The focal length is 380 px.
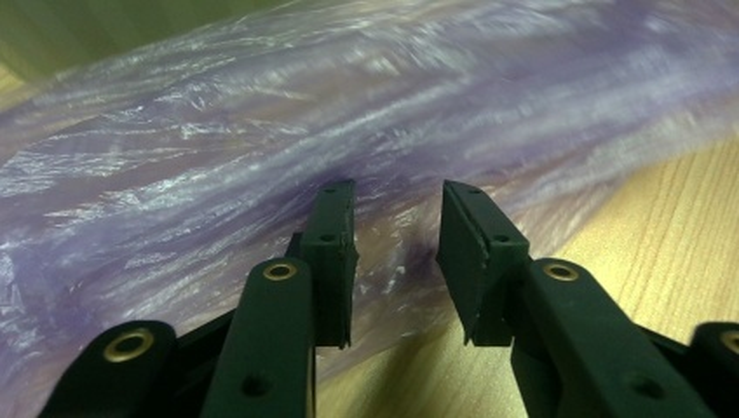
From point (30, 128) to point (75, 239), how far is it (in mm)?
49

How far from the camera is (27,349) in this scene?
88 mm

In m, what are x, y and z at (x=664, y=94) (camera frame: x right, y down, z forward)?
(0.109, -0.042, 0.139)

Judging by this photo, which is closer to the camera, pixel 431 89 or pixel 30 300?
pixel 30 300

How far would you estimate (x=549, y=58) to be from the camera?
0.477ft

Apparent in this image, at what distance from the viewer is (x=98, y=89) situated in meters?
0.131

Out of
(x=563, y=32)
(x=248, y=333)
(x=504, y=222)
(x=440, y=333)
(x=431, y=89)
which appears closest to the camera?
(x=248, y=333)

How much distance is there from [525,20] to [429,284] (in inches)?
4.87

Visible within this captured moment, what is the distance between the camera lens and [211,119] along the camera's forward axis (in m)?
0.125

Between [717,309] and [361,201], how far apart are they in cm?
10.6

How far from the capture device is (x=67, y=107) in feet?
0.416

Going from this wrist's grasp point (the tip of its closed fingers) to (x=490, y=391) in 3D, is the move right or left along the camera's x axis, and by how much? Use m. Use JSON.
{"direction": "right", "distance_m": 0.021}

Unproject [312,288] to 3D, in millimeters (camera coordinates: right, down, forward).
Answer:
(-11, 15, 74)

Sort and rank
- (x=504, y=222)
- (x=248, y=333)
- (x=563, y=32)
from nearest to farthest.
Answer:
(x=248, y=333)
(x=504, y=222)
(x=563, y=32)

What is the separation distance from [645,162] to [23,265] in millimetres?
192

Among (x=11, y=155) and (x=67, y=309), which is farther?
(x=11, y=155)

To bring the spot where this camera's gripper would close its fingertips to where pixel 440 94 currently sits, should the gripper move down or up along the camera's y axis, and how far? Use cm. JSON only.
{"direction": "up", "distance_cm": 4.2}

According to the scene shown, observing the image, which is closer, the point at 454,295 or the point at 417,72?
the point at 454,295

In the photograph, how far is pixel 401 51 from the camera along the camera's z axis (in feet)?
0.476

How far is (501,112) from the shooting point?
0.419 feet

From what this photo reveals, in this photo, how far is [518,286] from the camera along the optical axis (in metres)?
0.071

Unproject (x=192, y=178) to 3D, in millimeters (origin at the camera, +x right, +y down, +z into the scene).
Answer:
(-53, -9, 112)

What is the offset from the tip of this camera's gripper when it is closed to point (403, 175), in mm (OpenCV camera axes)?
(0, -12, 2)

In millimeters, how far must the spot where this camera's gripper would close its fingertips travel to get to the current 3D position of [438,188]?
13

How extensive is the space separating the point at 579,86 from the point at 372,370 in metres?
0.121

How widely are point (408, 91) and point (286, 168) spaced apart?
0.052m

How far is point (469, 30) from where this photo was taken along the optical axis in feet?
0.507
